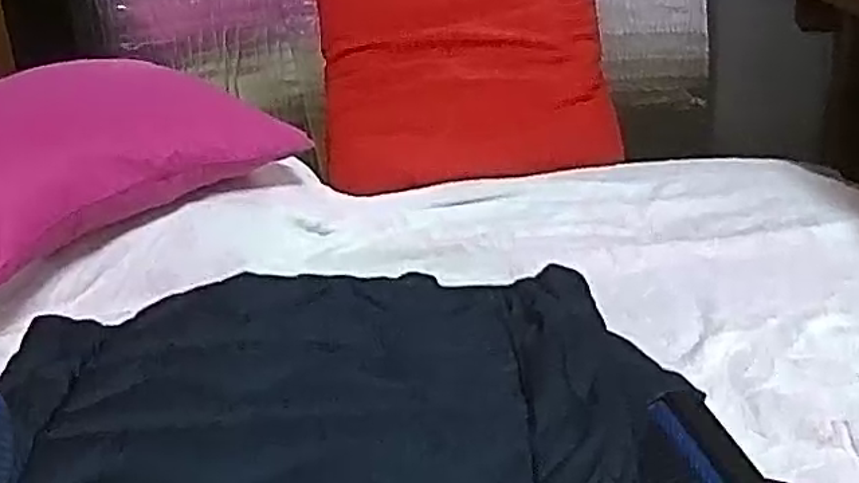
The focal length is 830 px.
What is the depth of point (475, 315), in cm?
57.3
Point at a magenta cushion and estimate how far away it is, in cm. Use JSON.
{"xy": [89, 164], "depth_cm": 78.7}
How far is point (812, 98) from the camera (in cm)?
114.5
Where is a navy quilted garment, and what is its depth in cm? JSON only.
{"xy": [317, 459], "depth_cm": 44.9}
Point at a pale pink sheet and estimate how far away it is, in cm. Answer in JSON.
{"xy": [840, 352], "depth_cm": 51.6}
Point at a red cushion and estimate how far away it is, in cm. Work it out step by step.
Position in the image: (465, 57)
Edges: (322, 79), (600, 42)
Span in the image = √((600 − 322)² + (79 − 42)²) = 280 px
Actual span ≈ 38.1 cm
Depth = focal length × actual span / span in the image = 830 × 38.1 / 280 = 112.9 cm
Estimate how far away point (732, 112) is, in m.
1.171
